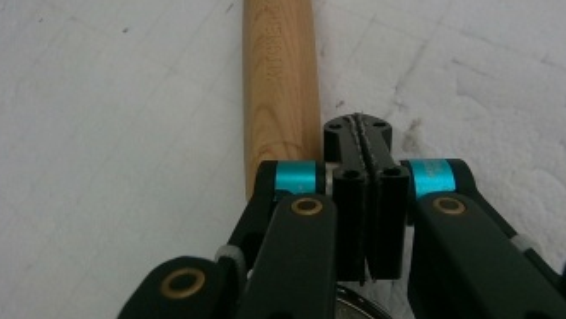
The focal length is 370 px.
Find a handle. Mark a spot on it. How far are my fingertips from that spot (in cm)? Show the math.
Where the fingertips would meet: at (344, 154), depth: about 11.2 cm
Handle: at (282, 103), depth: about 10.6 cm
Ahead = object depth - fingertip depth = 10.6 - 11.2 = -0.6 cm
Right of the fingertips: about -1.8 cm
Down from the fingertips: about -1.5 cm
Total distance = sqrt(ahead^2 + right^2 + down^2) = sqrt((-0.6)^2 + (-1.8)^2 + (-1.5)^2) = 2.4 cm
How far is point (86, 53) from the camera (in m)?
0.147
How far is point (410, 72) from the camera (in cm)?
11.8
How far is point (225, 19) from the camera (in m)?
0.139
